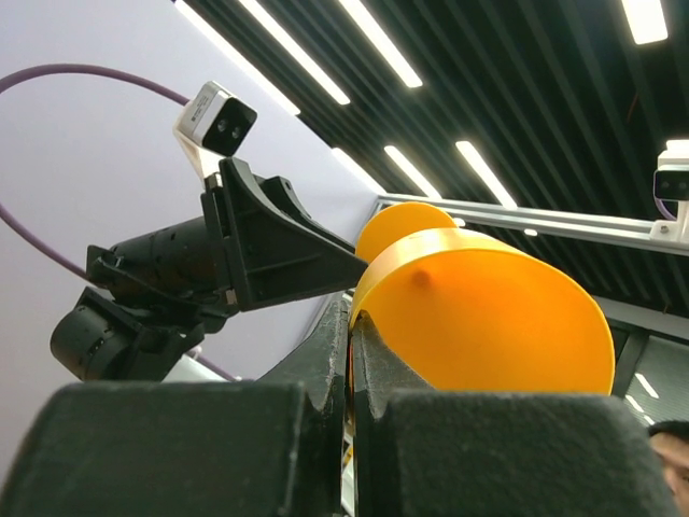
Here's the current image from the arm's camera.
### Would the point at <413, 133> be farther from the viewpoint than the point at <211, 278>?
Yes.

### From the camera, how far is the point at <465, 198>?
About 3.6 m.

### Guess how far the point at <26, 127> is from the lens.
About 0.6 m.

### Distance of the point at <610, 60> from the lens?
About 1.8 m.

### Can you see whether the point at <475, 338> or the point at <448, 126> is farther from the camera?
The point at <448, 126>.

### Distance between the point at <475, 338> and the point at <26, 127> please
About 0.7 m.

